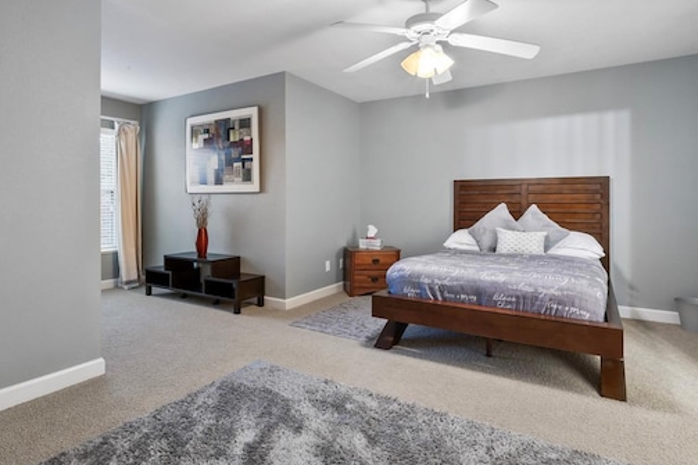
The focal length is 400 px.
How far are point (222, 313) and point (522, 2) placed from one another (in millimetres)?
3757

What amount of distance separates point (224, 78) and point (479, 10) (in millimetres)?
3123

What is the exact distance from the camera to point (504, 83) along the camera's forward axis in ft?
14.9

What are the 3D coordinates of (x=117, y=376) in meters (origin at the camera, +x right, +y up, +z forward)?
(-1.50, -0.93, 2.59)

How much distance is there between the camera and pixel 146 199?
551cm

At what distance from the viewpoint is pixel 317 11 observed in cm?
282

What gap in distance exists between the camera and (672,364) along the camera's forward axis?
9.43 feet

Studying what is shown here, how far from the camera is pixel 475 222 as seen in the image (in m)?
4.73

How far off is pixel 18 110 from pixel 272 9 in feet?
5.61

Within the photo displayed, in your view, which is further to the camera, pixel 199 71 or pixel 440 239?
pixel 440 239

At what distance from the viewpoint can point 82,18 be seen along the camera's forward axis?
95.3 inches

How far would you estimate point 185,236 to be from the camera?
5.11 meters

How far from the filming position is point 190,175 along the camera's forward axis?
497cm

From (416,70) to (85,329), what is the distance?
2794mm

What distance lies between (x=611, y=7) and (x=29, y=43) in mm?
3773

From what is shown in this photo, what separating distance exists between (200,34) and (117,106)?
9.14ft

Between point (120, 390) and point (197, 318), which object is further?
point (197, 318)

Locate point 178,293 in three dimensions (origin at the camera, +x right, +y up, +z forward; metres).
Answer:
(-2.11, -0.74, 4.91)

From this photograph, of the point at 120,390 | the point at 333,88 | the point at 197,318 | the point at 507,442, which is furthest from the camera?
the point at 333,88

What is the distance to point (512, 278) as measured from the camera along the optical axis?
2.77 metres

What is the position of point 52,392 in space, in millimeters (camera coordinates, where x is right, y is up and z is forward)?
(-1764, -942, 2377)

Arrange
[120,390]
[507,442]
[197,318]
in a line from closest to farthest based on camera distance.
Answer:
1. [507,442]
2. [120,390]
3. [197,318]

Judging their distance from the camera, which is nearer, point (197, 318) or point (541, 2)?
point (541, 2)
